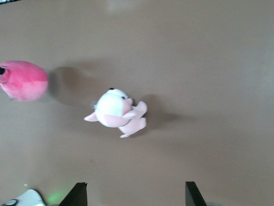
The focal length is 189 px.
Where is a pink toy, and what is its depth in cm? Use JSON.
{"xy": [20, 80], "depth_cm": 67.3}
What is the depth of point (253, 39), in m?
0.489
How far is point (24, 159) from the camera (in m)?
1.019
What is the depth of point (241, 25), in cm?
49.7
